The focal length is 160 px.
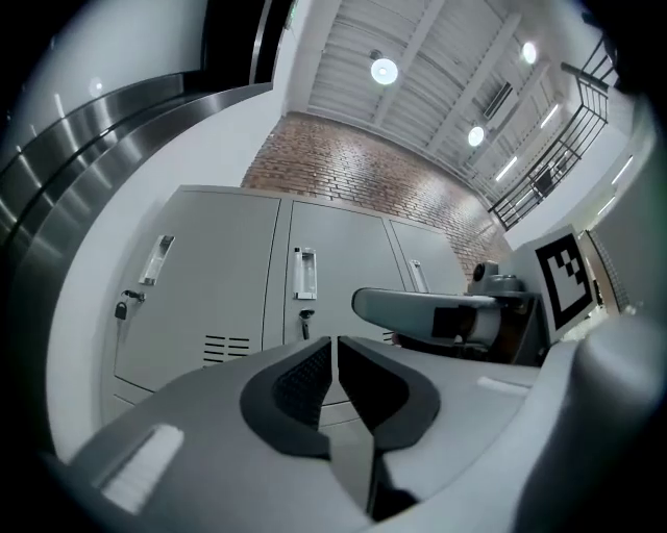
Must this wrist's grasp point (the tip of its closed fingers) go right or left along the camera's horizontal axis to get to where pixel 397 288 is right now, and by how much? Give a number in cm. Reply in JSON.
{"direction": "right", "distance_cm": 13.2}

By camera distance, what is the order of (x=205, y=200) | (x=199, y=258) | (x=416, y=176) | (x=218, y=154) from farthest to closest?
1. (x=416, y=176)
2. (x=218, y=154)
3. (x=205, y=200)
4. (x=199, y=258)

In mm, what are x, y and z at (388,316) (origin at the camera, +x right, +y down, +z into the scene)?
(36, 35, 99)

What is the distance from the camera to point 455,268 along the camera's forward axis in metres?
0.46

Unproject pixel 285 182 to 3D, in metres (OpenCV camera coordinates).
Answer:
(-0.357, -0.596, 1.036)

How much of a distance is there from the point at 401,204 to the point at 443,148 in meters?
4.11

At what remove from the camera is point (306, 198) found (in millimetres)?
393

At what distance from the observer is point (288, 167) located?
1153mm

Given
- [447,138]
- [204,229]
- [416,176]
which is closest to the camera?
[204,229]

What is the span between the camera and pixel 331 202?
41.8 centimetres

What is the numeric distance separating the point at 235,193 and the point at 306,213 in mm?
189

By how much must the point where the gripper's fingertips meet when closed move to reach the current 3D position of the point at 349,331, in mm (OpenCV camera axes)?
(18, 59, 141)

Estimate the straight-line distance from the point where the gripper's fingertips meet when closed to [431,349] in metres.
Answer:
0.07

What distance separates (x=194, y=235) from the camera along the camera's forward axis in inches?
9.53

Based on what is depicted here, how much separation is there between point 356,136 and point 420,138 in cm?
238.6

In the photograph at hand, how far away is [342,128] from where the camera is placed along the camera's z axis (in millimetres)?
2320

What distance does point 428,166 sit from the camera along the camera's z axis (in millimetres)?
2934

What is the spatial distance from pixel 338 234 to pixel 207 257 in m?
0.27

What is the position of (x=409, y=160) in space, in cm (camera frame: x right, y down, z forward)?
(140.0, -195.4, 247.3)

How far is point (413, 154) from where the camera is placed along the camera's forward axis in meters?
2.98

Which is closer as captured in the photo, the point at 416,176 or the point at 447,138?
the point at 416,176

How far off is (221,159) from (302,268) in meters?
0.69

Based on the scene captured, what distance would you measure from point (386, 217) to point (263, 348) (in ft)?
1.50

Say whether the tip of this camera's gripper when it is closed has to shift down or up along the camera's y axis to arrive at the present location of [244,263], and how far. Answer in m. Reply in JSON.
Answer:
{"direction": "up", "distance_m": 0.055}

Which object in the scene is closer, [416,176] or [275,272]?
[275,272]

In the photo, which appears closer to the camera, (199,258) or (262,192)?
(199,258)

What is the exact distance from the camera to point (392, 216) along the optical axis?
0.48 m
